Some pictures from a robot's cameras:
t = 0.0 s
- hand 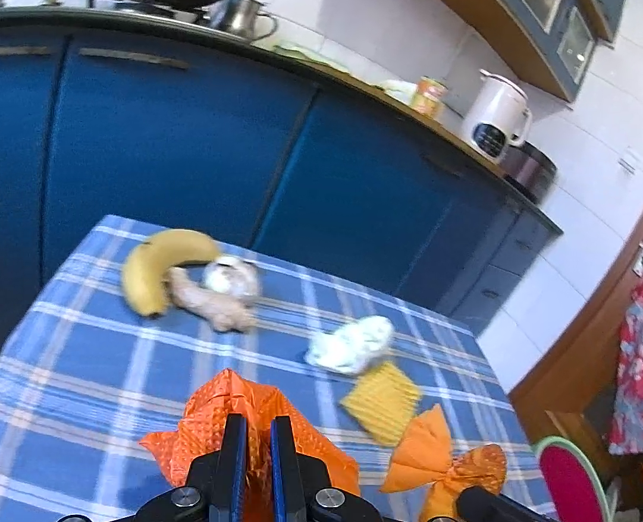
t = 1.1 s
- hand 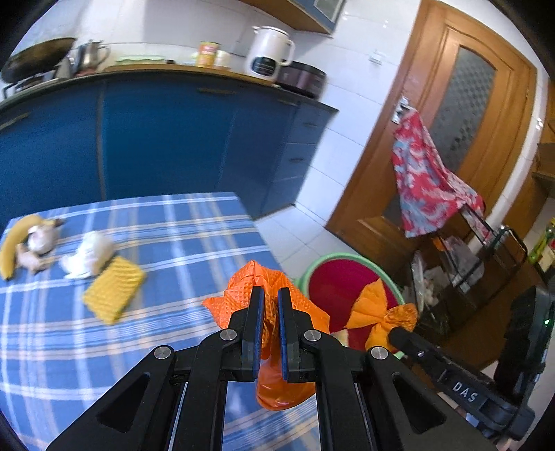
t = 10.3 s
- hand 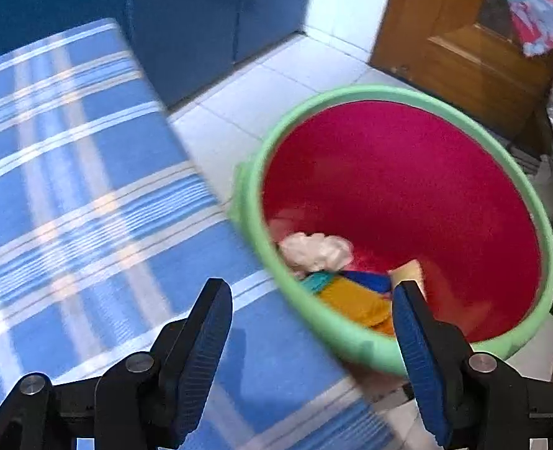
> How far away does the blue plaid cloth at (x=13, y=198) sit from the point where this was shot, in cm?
19.9 cm
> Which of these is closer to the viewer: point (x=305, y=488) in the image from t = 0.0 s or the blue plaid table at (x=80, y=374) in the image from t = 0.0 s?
point (x=305, y=488) in the image from t = 0.0 s
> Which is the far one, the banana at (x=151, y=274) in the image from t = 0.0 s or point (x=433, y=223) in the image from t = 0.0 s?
point (x=433, y=223) in the image from t = 0.0 s
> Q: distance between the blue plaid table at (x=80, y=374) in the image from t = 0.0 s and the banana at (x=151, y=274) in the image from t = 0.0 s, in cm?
10.7 cm
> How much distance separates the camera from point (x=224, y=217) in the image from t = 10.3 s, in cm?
21.0 cm
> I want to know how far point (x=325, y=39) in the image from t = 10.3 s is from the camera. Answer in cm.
132.5 cm
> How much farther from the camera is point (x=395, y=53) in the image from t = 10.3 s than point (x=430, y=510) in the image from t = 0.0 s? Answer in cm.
102.2 cm
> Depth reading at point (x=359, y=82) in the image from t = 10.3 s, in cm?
122.0 cm
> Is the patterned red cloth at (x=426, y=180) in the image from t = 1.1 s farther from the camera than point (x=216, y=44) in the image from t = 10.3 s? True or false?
false
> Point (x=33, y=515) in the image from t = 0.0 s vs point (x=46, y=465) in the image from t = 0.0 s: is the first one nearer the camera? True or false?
true
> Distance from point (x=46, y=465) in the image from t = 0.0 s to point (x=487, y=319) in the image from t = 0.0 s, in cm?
163.3 cm
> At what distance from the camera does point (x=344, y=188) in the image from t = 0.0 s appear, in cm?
71.2 cm
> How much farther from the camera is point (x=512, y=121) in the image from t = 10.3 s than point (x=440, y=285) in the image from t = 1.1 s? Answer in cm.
20.6 cm
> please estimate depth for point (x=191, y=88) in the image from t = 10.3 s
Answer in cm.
103.3 cm
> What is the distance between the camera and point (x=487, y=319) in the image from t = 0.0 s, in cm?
149.8 cm
